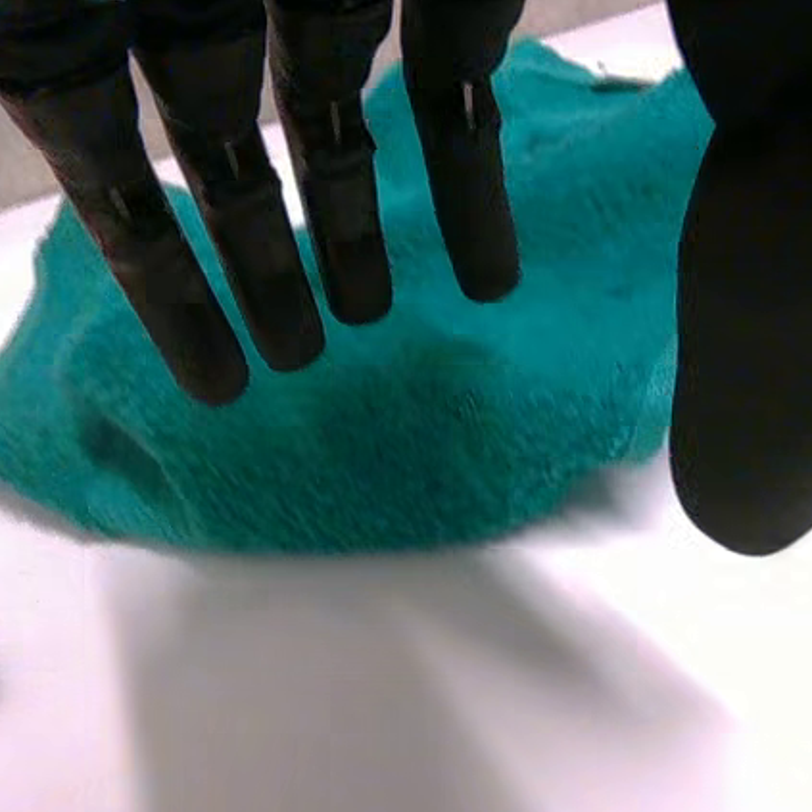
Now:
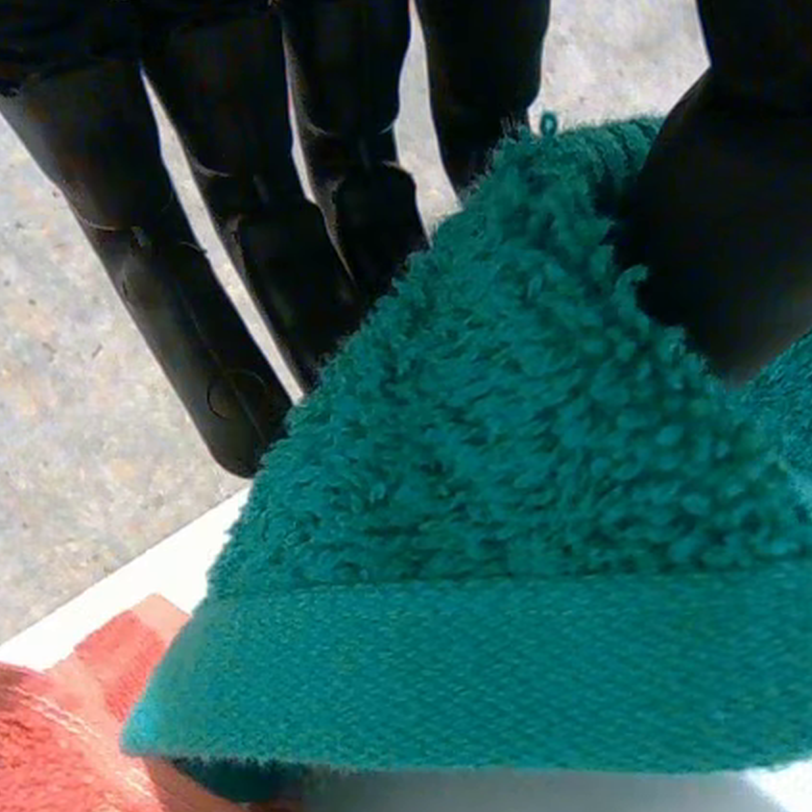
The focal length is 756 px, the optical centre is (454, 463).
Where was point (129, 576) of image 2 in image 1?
out of view
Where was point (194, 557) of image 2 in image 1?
out of view
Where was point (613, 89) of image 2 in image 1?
out of view
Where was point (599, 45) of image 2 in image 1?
out of view
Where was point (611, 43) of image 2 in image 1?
out of view
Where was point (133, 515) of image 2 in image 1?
out of view
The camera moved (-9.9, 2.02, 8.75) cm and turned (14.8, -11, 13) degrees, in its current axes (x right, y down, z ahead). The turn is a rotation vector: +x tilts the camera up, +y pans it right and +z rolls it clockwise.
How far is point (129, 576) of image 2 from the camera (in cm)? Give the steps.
Match in image 1: out of view, so can't triangulate
Depth ≈ 58.1 cm
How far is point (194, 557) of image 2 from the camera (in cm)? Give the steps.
Match in image 1: out of view, so can't triangulate
Depth ≈ 56.2 cm
